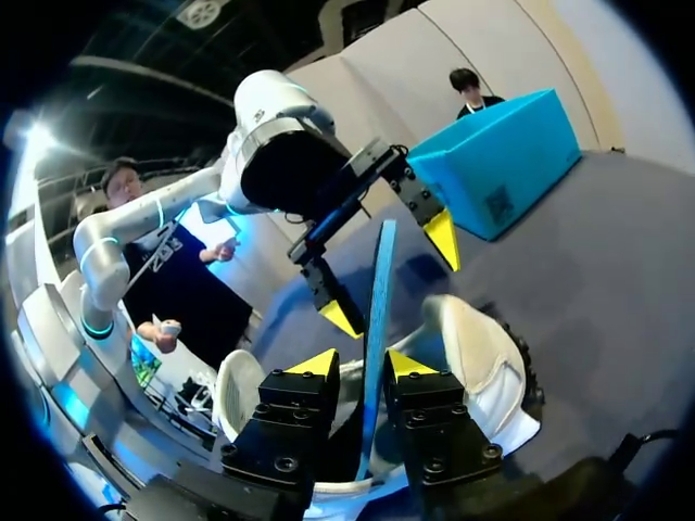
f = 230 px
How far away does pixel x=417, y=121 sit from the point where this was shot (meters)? Roughly 1.484 m from the viewpoint.
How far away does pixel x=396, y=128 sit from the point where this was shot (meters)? Roughly 1.516 m from the viewpoint.
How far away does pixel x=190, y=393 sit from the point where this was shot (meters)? Roughly 1.567 m from the viewpoint.
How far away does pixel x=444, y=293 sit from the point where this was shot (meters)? Roughly 0.282 m from the viewpoint.
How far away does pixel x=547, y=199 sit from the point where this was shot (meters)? Roughly 0.256 m from the viewpoint.
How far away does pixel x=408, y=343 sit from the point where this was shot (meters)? Roughly 0.137 m from the viewpoint.
